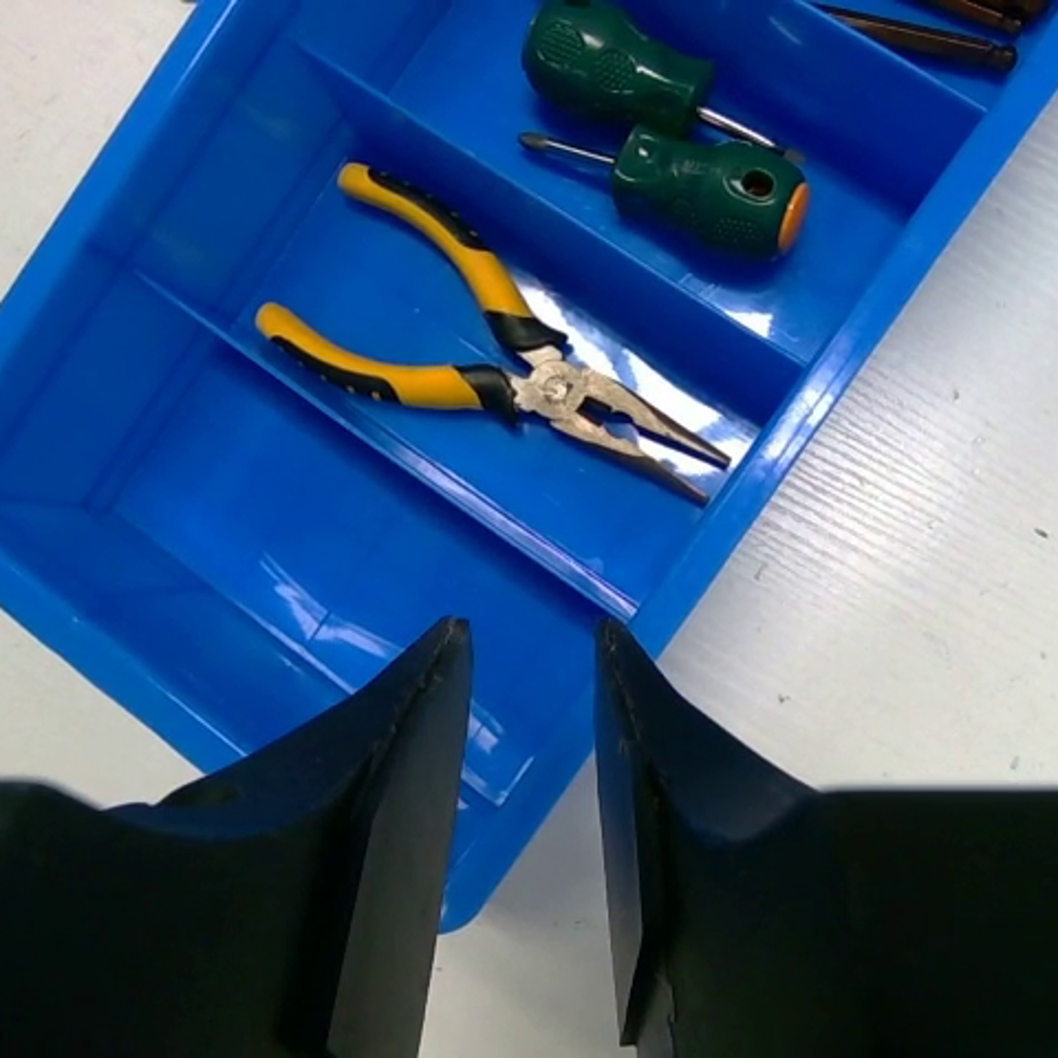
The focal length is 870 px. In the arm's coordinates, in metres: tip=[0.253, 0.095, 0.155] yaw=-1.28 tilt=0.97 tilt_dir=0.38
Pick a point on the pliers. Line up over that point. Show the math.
Pliers: pixel (558, 391)
Where the gripper would land: (601, 624)
Offset right in the image ~ -0.012 m
Offset up in the image ~ 0.075 m
Image right, in the arm's axes = (cos(yaw), sin(yaw)) = (cos(-1.28), sin(-1.28)) = (0.287, -0.958)
Image up, in the arm's axes = (-sin(yaw), cos(yaw)) = (0.958, 0.287)
Move = offset right * image right + offset up * image up = -0.012 * (0.287, -0.958) + 0.075 * (0.958, 0.287) = (0.068, 0.033) m
Goal = tip + move = (0.253, 0.095) + (0.068, 0.033) = (0.321, 0.128) m
Distance to move = sqrt(0.068**2 + 0.033**2) = 0.076 m
Already lined up (within 0.02 m)? 0.076 >= 0.02, so no
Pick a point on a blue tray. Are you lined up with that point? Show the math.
Blue tray: pixel (225, 534)
Where the gripper would land: (601, 624)
Offset right in the image ~ -0.133 m
Offset up in the image ~ 0.029 m
Image right, in the arm's axes = (cos(yaw), sin(yaw)) = (cos(-1.28), sin(-1.28)) = (0.287, -0.958)
Image up, in the arm's axes = (-sin(yaw), cos(yaw)) = (0.958, 0.287)
Move = offset right * image right + offset up * image up = -0.133 * (0.287, -0.958) + 0.029 * (0.958, 0.287) = (-0.010, 0.136) m
Goal = tip + move = (0.253, 0.095) + (-0.010, 0.136) = (0.243, 0.231) m
Distance to move = sqrt((-0.010)**2 + 0.136**2) = 0.136 m
Lined up (within 0.02 m)? 0.136 >= 0.02, so no
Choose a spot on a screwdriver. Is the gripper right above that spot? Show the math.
Screwdriver: pixel (730, 192)
Where the gripper would land: (601, 624)
Offset right in the image ~ 0.041 m
Offset up in the image ~ 0.128 m
Image right, in the arm's axes = (cos(yaw), sin(yaw)) = (cos(-1.28), sin(-1.28)) = (0.287, -0.958)
Image up, in the arm's axes = (-sin(yaw), cos(yaw)) = (0.958, 0.287)
Move = offset right * image right + offset up * image up = 0.041 * (0.287, -0.958) + 0.128 * (0.958, 0.287) = (0.134, -0.003) m
Goal = tip + move = (0.253, 0.095) + (0.134, -0.003) = (0.387, 0.092) m
Distance to move = sqrt(0.134**2 + (-0.003)**2) = 0.134 m
Lined up (within 0.02 m)? 0.134 >= 0.02, so no
